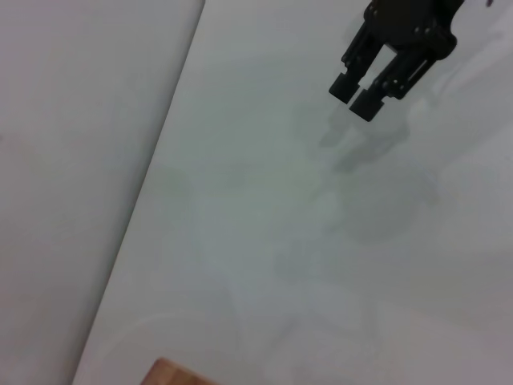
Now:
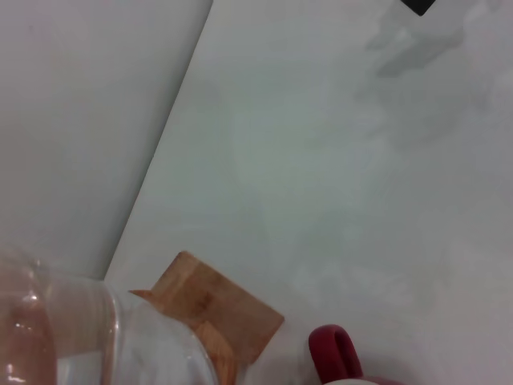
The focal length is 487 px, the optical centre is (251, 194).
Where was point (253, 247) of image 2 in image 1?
[225, 339]
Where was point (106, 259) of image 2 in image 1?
[74, 358]
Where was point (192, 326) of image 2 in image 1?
out of view
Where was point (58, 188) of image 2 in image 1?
[26, 289]
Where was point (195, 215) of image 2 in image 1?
[165, 308]
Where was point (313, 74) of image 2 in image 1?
[275, 166]
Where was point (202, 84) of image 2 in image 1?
[170, 177]
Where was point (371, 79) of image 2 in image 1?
[328, 172]
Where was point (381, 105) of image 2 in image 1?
[340, 196]
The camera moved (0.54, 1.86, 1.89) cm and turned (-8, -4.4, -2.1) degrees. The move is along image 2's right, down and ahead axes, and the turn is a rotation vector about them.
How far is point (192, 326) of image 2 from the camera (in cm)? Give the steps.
Same point in image 1: out of view, so can't triangulate
Depth by eye ≈ 26.9 cm
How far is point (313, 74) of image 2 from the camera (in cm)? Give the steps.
Same point in image 1: (275, 166)
Lens distortion: small
With the camera's turn undone = (275, 166) rotated by (8, 4.4, 2.1) degrees = (316, 98)
Shift in y = 98 − 74 = 24 px
Pixels from centre = 98 − 194 = -96 px
Depth = (focal length × move down − pixels from centre × move ahead) ÷ shift = (487 × 1.86 − (-96) × 1.89) ÷ 24 = (905.82 − (-181.44)) ÷ 24 = 1087.26 ÷ 24 = 45.3 cm
